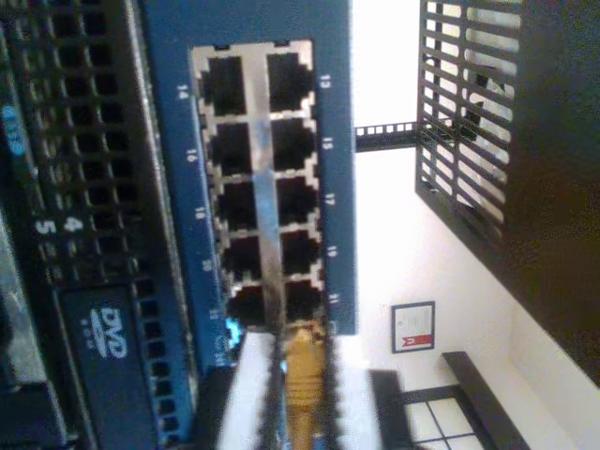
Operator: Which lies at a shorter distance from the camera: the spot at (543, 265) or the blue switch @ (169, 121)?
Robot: blue switch @ (169, 121)
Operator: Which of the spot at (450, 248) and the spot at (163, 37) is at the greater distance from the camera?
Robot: spot at (450, 248)
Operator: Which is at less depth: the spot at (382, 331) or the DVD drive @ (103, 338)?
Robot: DVD drive @ (103, 338)
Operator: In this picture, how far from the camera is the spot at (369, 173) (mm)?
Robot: 3171
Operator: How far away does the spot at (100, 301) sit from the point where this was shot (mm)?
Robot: 131
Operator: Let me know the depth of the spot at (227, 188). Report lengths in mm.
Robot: 139
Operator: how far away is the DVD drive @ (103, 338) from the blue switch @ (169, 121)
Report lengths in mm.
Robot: 53
